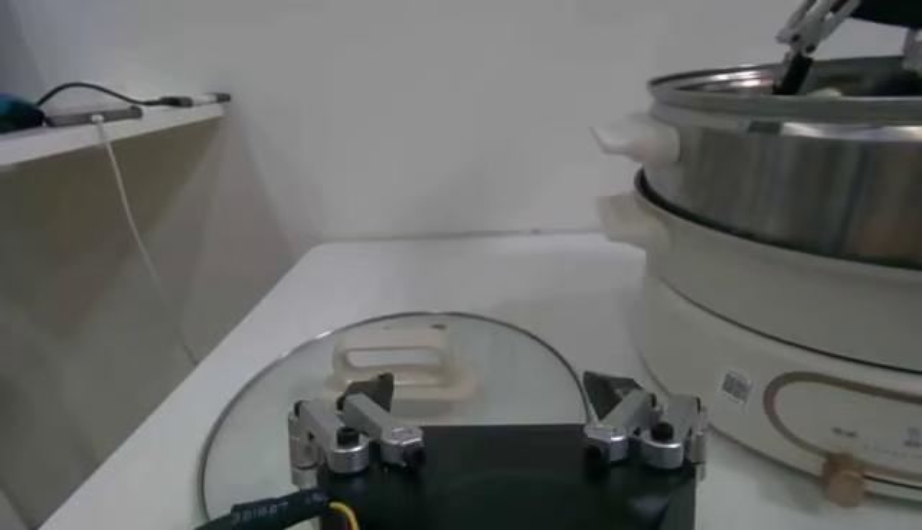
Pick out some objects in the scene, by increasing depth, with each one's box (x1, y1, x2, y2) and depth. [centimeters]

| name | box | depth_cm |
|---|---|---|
| stainless steel steamer pot | [596, 58, 922, 268] | 21.1 |
| white electric cooker | [599, 192, 922, 504] | 28.0 |
| glass pot lid | [197, 313, 588, 518] | 34.6 |
| white wall shelf | [0, 104, 223, 167] | 38.1 |

